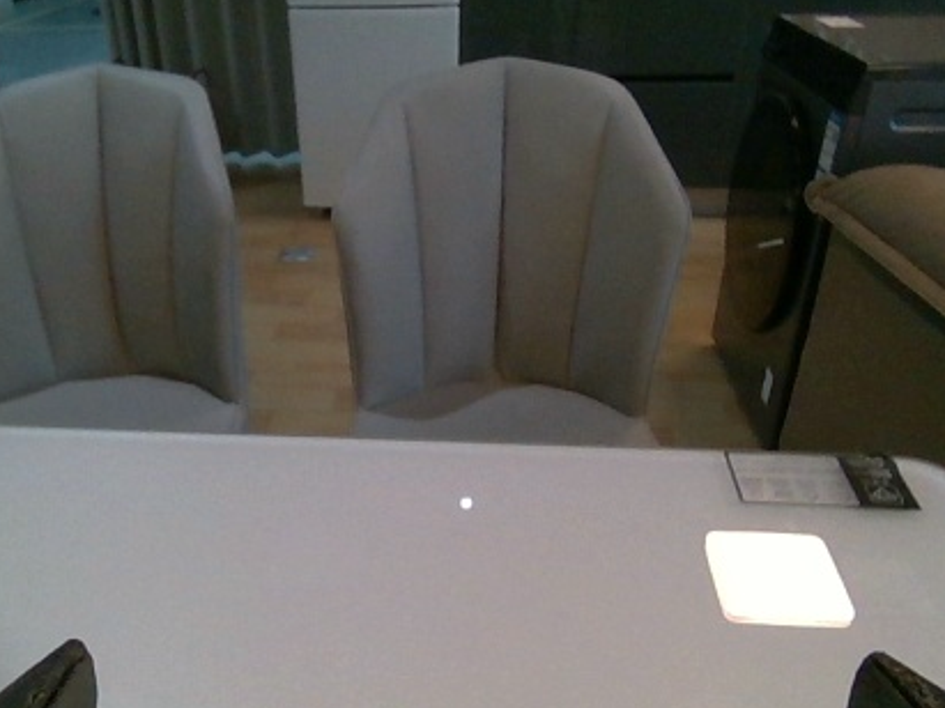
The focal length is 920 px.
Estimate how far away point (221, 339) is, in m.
1.309
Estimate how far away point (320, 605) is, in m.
0.634
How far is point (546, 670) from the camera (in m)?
0.580
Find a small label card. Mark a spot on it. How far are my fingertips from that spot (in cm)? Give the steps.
Where the fingertips would meet: pixel (467, 680), depth ≈ 10.0 cm
Small label card: pixel (766, 476), depth ≈ 75.6 cm
Ahead = object depth − fingertip depth = 75.6 − 10.0 = 65.6 cm
Right of the fingertips ≈ 29.9 cm
Down from the fingertips ≈ -2.1 cm
Straight-line distance = √(ahead² + right² + down²) = √(65.6² + 29.9² + (-2.1)²) = 72.1 cm
